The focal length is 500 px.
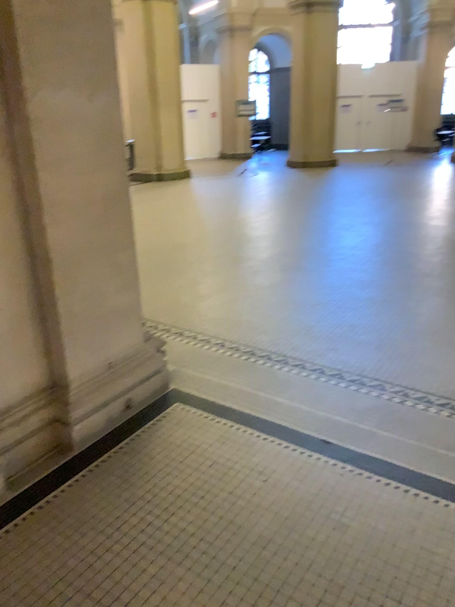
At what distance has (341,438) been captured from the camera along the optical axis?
8.28ft

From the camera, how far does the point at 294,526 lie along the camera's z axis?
1984 mm

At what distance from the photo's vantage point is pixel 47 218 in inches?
88.3

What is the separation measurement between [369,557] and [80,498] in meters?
1.20

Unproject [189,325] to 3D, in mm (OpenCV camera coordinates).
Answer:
(-288, 219, 3934)

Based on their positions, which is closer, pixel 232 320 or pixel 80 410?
pixel 80 410

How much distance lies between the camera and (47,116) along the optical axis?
85.0 inches

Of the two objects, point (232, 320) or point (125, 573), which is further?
point (232, 320)

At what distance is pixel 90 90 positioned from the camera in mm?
2318

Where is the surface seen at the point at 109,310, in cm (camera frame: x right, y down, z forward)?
(-62, 7, 268)

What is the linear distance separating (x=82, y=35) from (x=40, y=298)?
3.92 ft

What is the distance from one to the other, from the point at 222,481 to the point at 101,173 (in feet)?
5.13

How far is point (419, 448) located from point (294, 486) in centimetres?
68

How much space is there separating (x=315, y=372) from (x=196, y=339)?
0.95m

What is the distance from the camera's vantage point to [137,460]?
2402mm

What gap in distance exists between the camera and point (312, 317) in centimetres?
402

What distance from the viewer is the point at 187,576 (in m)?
1.78

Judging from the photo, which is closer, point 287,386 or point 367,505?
point 367,505

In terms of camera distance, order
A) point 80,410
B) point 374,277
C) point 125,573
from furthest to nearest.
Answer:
point 374,277
point 80,410
point 125,573

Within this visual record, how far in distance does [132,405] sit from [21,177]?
1309 mm

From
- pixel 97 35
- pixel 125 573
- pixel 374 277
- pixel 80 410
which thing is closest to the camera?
pixel 125 573

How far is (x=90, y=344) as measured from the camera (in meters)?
2.59

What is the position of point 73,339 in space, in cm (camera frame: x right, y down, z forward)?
(-76, 21, 250)
